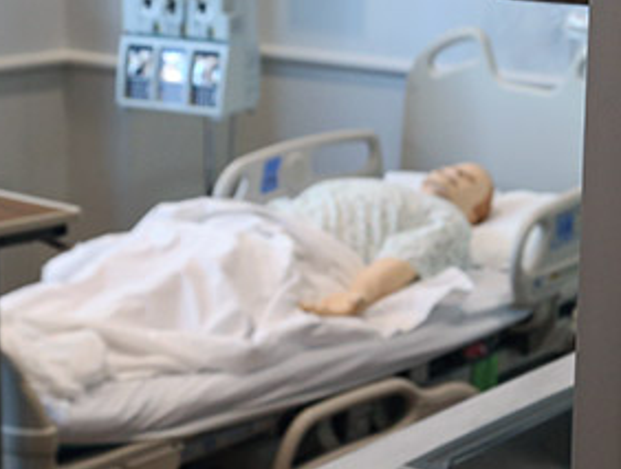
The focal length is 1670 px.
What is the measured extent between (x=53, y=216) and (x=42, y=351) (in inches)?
16.3

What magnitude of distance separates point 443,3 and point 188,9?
0.80 m

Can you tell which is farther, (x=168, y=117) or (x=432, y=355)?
(x=168, y=117)

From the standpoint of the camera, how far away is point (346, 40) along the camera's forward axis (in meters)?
5.29

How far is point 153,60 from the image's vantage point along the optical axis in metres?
4.91

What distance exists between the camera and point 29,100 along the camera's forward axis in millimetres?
5465

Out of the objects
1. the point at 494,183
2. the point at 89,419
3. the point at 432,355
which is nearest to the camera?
the point at 89,419

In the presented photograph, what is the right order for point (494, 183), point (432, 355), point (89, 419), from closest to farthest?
point (89, 419) → point (432, 355) → point (494, 183)

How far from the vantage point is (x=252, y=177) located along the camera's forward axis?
4.37 m

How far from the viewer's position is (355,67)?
5.26 m

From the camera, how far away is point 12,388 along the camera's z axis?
3.03 meters

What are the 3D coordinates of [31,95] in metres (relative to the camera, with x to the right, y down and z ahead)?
(-0.91, -0.46, 5.47)

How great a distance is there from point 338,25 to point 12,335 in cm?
227

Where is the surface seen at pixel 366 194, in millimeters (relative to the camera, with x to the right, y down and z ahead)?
(140, -99, 4154)

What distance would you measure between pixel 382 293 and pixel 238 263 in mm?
366

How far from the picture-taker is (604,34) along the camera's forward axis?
3.33 ft

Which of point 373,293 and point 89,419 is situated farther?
point 373,293

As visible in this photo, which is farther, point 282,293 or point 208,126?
point 208,126

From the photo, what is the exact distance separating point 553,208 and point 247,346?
85 centimetres

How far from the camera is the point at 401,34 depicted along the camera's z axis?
5.14m

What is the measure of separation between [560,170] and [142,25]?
1317mm

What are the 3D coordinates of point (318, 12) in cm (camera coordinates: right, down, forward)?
(2, -72, 534)

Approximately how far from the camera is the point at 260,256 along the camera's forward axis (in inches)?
148
